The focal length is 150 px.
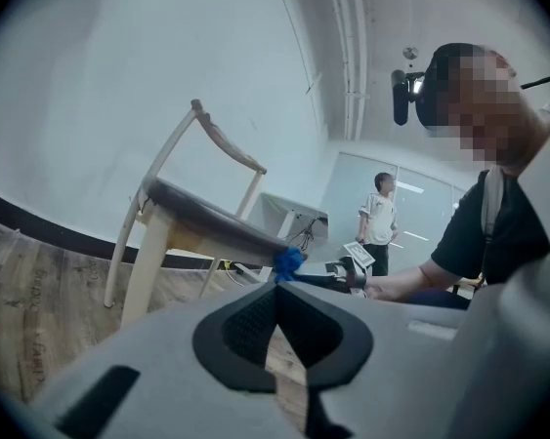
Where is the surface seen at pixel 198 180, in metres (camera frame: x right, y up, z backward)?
(-0.424, 0.213, -0.747)

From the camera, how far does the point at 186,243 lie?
15.2 cm

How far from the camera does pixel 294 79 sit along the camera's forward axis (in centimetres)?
107.8

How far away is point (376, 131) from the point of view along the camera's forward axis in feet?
7.611

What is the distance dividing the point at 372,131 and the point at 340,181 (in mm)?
1408

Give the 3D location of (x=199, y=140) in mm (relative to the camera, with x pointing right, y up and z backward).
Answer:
(-393, 410, -658)

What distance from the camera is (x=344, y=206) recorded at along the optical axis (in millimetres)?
2192

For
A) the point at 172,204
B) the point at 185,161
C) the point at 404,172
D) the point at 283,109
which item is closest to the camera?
the point at 172,204

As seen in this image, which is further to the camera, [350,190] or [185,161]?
[350,190]

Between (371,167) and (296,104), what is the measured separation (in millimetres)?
1761

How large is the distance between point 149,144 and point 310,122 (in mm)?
1807

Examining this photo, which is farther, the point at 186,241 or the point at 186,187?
the point at 186,187

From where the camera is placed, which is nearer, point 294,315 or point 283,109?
point 294,315

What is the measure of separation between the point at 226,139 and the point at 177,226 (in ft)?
1.588

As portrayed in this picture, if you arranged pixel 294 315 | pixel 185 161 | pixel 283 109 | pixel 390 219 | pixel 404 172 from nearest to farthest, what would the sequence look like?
1. pixel 294 315
2. pixel 185 161
3. pixel 283 109
4. pixel 390 219
5. pixel 404 172

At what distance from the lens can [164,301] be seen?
47.1 cm

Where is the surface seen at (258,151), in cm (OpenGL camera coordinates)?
(-12.8, 52.8, -107.0)

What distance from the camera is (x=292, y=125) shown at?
134.2cm

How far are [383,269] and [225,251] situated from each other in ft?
5.859

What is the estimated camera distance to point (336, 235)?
2125 mm

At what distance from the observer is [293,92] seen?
1147 millimetres

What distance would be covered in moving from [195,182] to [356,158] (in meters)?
2.625

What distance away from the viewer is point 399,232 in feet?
6.129
